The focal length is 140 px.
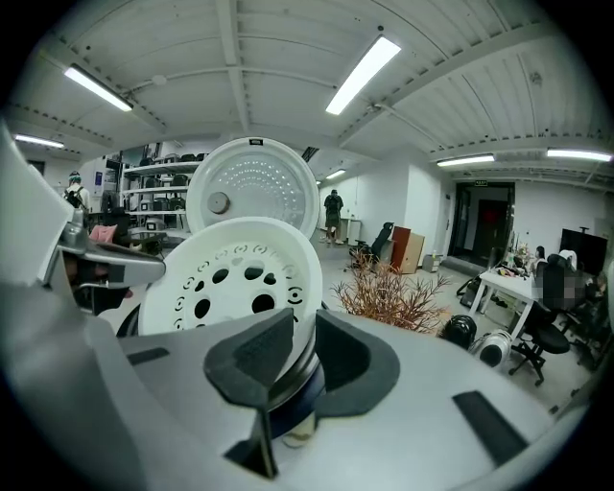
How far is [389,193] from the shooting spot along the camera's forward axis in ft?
9.78

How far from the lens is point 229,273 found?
185 millimetres

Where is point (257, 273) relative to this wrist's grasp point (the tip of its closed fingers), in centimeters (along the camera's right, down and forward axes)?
(-5.9, -0.7, 8.0)

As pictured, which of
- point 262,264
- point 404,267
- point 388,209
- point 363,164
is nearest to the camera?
point 262,264

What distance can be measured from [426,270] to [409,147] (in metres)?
2.91

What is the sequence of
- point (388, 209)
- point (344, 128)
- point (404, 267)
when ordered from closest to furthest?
point (344, 128), point (404, 267), point (388, 209)

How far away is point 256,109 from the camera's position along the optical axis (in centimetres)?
194.4

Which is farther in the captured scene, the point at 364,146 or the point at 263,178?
the point at 364,146

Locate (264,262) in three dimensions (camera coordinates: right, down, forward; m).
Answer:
(-0.056, 0.030, 0.189)

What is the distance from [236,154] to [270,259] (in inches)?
8.86

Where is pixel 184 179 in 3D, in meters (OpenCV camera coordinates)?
(-2.200, -1.086, 2.047)

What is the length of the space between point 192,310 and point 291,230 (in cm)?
17.2

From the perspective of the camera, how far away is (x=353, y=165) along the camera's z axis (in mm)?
4131

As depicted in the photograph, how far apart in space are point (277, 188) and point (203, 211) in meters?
0.16

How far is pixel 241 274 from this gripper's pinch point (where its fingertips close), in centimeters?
11.2

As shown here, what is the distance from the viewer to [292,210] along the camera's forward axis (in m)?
0.28

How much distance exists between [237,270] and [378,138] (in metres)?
3.54

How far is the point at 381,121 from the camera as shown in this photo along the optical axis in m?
1.91

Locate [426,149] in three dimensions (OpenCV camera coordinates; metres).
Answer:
(2.675, -2.019, 2.338)

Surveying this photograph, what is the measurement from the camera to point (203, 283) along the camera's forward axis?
176 millimetres

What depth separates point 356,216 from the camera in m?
4.10

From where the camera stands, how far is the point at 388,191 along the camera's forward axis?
3030 millimetres

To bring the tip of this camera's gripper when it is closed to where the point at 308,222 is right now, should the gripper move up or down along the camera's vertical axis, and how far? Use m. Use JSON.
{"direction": "up", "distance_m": 0.086}

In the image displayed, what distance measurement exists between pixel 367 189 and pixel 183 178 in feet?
13.87

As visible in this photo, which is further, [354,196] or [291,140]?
[354,196]

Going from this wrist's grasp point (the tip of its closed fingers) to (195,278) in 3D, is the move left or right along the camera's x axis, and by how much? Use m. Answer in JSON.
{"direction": "left", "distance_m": 0.156}

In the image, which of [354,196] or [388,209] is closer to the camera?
[388,209]
